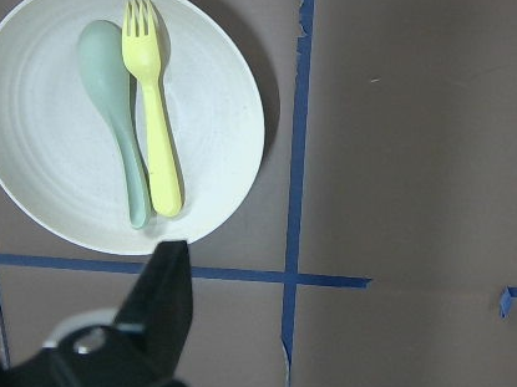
Query: how far is the fork away from the gripper tips
Result: roughly 28.0 cm
Query: What forward advance puts the fingertips level with the spoon?
Result: roughly 24.3 cm
Query: What's the horizontal offset of the plate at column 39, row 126 from the tool tip in this view?
Result: left 21.9 cm
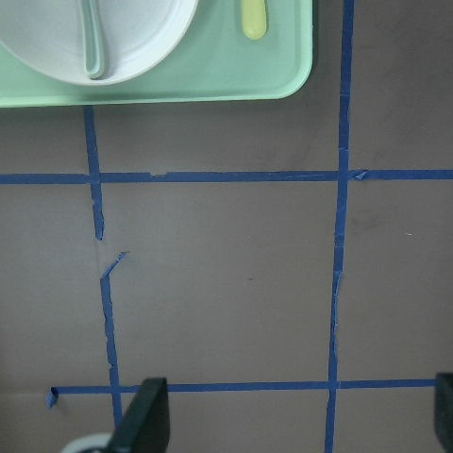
Query: how far is the plate at column 19, row 28 away from the gripper tips
Result: roughly 40.1 cm
